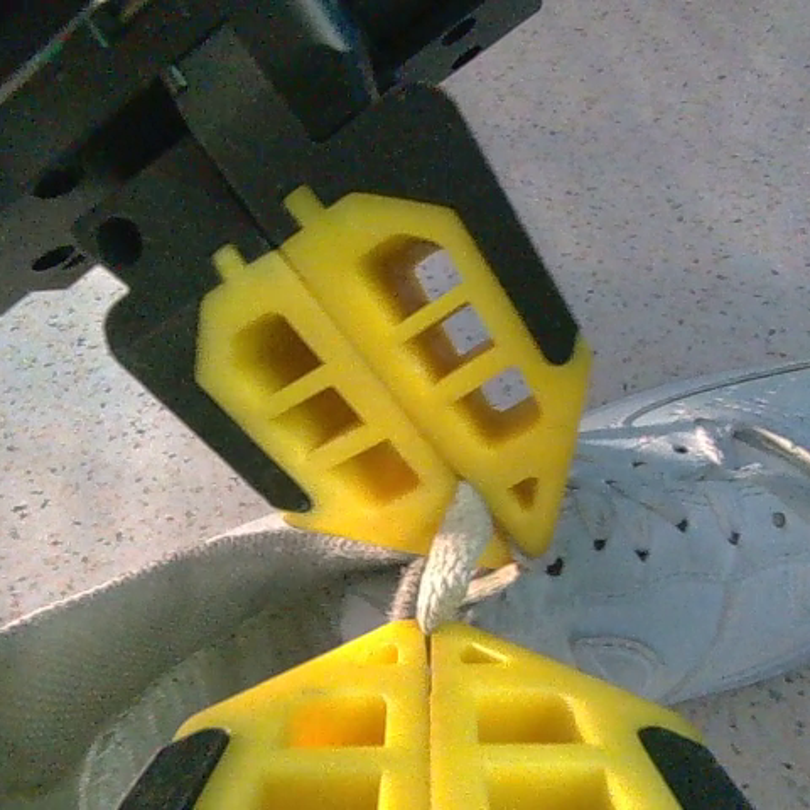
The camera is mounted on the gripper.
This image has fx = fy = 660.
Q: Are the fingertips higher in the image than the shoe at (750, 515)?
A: No.
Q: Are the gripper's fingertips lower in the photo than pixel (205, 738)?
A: No.
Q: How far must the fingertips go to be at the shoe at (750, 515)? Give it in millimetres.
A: 97mm in a straight line.
